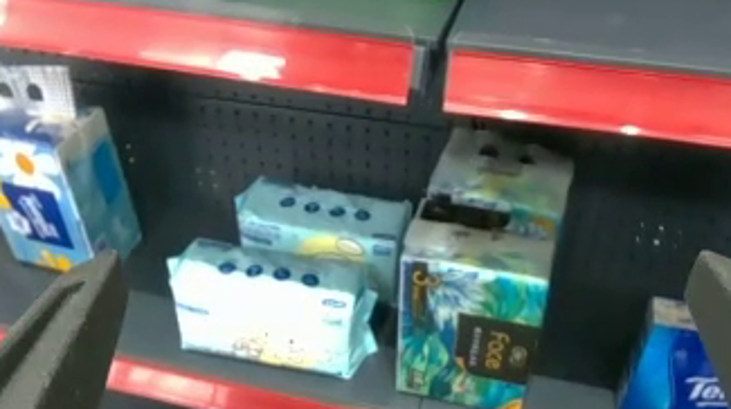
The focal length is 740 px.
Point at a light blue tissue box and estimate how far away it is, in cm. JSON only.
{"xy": [275, 306], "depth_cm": 72.8}
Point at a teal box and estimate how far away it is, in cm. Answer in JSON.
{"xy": [46, 158], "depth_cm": 76.6}
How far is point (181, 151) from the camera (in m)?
0.948
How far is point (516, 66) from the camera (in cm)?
46.4
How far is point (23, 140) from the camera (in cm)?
76.3
